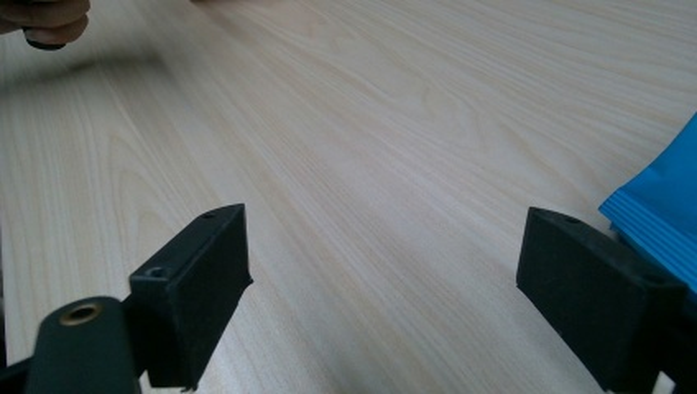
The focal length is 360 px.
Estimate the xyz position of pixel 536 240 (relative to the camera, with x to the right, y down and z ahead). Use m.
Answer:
(0.048, 0.011, 0.090)

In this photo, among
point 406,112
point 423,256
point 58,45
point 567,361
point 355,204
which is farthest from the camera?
point 58,45

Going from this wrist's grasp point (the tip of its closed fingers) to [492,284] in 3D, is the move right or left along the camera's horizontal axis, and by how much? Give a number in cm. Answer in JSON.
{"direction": "right", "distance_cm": 4.9}

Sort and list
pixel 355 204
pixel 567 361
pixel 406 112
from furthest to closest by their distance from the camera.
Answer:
pixel 406 112, pixel 355 204, pixel 567 361

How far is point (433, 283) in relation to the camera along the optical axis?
0.147 m

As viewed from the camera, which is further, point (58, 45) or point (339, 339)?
point (58, 45)

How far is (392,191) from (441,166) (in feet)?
0.100

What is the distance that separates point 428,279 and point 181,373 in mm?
103

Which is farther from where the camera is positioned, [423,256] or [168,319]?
[423,256]

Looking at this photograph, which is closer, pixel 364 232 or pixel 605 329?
pixel 605 329

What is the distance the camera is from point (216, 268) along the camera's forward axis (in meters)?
0.080

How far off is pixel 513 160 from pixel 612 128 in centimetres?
5.9

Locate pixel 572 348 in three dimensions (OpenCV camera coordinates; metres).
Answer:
(0.049, 0.033, 0.077)

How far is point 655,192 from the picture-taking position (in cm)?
12.3

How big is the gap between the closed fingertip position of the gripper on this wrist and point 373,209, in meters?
0.063

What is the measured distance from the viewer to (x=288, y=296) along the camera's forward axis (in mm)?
151

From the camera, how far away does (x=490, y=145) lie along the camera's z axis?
19.3cm

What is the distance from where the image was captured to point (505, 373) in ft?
0.405

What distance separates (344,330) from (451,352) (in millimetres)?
40

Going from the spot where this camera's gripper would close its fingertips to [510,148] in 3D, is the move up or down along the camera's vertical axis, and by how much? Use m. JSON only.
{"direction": "up", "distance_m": 0.032}

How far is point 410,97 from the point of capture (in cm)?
22.7

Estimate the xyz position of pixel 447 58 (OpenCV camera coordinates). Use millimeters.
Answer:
(70, -98, 250)

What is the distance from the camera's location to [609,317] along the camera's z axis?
0.068 meters

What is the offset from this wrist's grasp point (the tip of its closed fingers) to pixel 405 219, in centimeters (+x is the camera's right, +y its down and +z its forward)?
(1.8, 0.4, 5.7)

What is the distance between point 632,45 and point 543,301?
240mm

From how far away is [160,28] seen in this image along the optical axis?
0.339m

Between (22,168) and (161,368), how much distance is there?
9.50 inches
